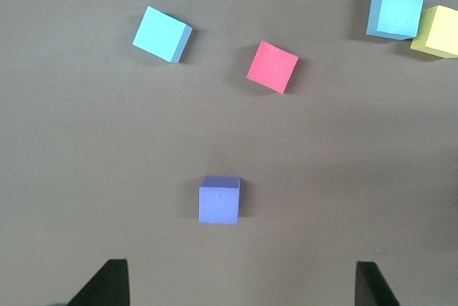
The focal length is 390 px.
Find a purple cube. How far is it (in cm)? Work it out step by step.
Position in the image: (219, 192)
Edges: (218, 222), (220, 176)
Apparent size = sqrt((220 - 218)^2 + (222 - 176)^2) = 46 px
Physical size: about 7.5 cm
Depth = focal length * physical size / apparent size = 390 * 7.5 / 46 = 63.6 cm
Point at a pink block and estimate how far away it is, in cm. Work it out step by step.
Position in the image: (273, 66)
Edges: (254, 59), (290, 75)
Apparent size = sqrt((290 - 254)^2 + (75 - 59)^2) = 39 px
Physical size: about 5.8 cm
Depth = focal length * physical size / apparent size = 390 * 5.8 / 39 = 58.0 cm
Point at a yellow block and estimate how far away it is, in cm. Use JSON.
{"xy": [445, 31], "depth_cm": 55.9}
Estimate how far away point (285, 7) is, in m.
0.61
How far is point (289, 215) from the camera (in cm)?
66.9
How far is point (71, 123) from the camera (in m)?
0.63
